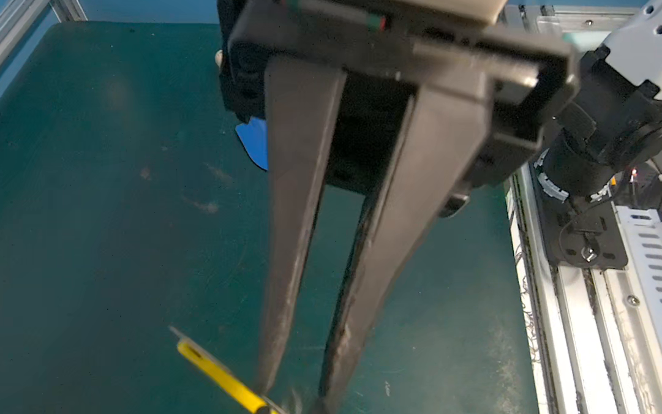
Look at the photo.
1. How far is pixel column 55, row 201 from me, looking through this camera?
45.5 cm.
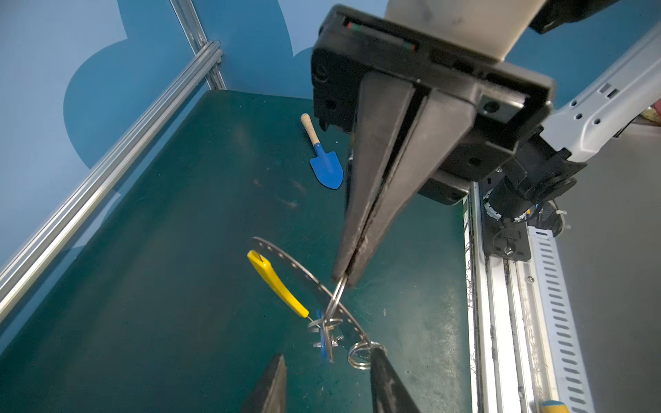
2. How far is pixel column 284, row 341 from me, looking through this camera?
34.8 cm.
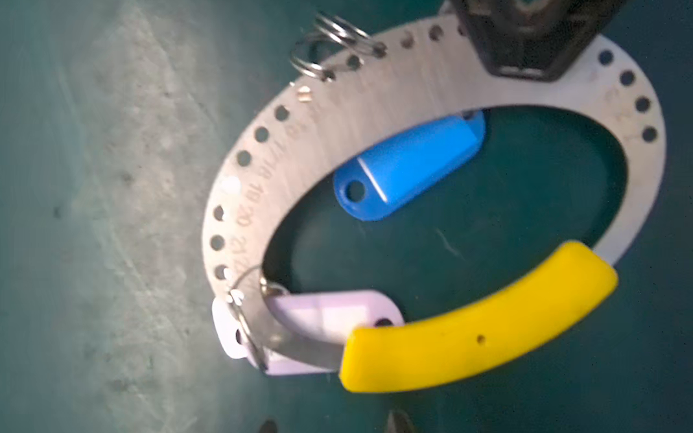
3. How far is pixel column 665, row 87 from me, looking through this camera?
13.2 cm.
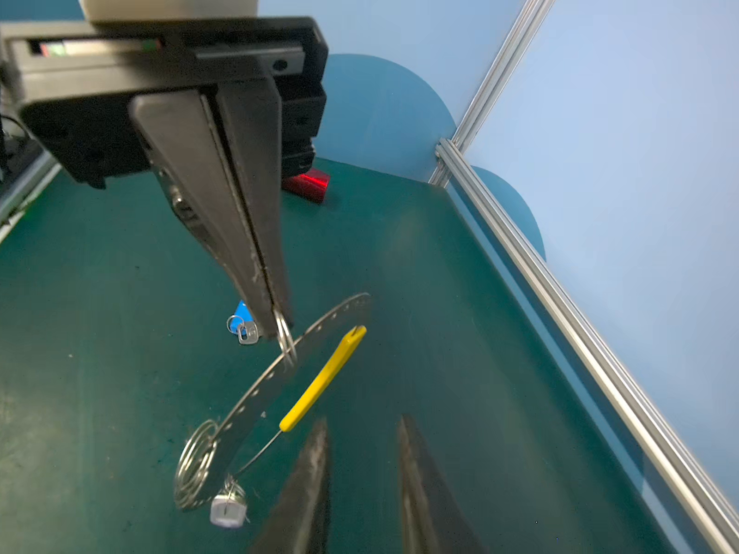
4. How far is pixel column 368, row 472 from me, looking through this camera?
30.6 cm.
